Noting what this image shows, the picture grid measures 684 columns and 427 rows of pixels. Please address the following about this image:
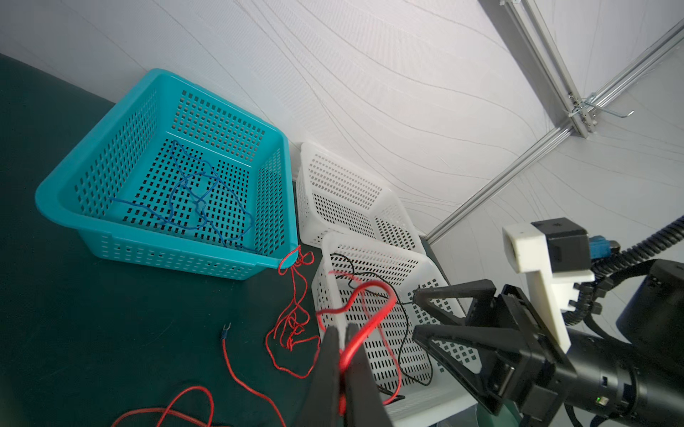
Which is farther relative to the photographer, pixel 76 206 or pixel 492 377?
pixel 76 206

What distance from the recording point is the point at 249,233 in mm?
444

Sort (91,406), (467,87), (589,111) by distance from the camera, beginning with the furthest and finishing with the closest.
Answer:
(589,111)
(467,87)
(91,406)

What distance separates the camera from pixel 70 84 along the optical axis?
427 mm

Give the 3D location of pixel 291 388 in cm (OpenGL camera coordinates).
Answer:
(-6.2, -23.2, -32.8)

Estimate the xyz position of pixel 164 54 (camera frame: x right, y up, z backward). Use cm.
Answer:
(-31.8, 26.2, -44.1)

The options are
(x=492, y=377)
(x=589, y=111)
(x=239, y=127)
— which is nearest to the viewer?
(x=492, y=377)

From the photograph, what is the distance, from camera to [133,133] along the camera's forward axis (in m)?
0.355

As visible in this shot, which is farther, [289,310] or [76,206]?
[289,310]

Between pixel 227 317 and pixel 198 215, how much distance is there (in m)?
0.170

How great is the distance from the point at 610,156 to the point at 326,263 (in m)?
0.827

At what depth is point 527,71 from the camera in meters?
0.593

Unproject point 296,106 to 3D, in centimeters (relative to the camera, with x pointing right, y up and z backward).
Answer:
(-9.4, 21.2, -54.6)

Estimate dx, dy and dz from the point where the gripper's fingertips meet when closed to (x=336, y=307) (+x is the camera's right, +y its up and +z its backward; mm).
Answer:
(-1, -77, -231)

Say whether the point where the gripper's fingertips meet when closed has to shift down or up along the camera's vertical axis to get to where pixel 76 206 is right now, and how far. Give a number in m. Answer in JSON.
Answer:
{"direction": "up", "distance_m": 0.051}

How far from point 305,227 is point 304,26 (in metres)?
0.359

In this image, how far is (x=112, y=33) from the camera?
0.409 meters

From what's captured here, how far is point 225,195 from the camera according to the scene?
47.3 centimetres

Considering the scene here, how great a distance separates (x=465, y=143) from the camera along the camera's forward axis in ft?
2.308

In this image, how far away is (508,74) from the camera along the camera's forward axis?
589 mm

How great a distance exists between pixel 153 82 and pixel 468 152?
77.7cm

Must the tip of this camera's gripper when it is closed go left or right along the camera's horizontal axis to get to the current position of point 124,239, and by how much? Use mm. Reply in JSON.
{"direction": "left", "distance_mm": 202}

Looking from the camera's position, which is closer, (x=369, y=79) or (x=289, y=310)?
(x=289, y=310)

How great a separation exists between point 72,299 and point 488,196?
102.2cm

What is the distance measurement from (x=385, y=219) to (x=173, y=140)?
56.5 centimetres

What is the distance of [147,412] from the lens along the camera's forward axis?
238 mm

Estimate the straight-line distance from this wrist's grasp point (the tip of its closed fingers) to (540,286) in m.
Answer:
0.182
